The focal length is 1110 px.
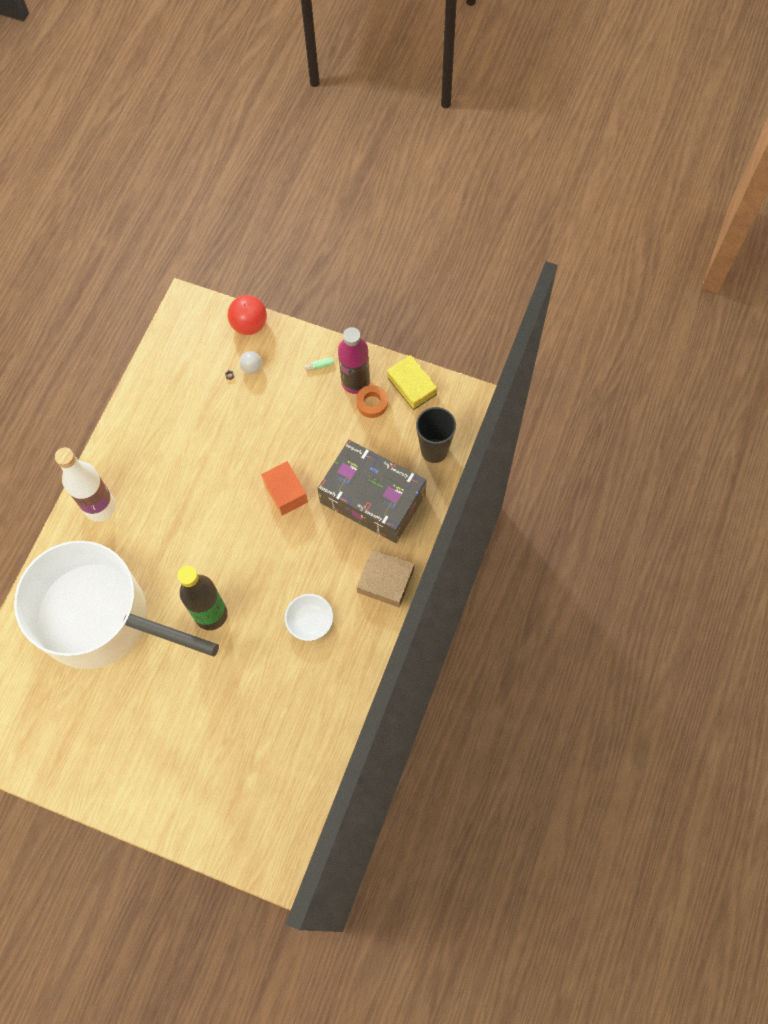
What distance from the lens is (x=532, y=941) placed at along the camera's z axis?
235.6 centimetres

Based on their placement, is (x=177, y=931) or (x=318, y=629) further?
(x=177, y=931)

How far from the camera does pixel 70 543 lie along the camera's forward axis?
1.905 metres

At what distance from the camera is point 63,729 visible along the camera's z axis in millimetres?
1907

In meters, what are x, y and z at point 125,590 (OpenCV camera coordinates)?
(-0.461, 0.140, 1.989)

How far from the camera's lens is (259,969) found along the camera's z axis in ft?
7.696

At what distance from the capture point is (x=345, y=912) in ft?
7.248

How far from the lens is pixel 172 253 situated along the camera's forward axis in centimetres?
297.8

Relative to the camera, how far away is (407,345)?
2.867m

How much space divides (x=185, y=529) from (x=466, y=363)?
1076 millimetres

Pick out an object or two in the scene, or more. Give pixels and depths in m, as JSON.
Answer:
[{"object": "sponge", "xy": [412, 382], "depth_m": 2.096}, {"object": "bottle", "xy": [353, 361], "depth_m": 2.007}]

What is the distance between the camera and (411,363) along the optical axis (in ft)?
6.922

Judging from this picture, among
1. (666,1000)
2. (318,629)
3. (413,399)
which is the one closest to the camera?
(318,629)

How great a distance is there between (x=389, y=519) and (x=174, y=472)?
0.426 meters

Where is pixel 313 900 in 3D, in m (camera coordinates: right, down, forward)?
(-0.090, 0.498, 1.429)

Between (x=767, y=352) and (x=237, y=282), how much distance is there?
54.46 inches

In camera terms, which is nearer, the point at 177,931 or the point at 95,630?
the point at 95,630

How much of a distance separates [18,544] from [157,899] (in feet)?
2.959
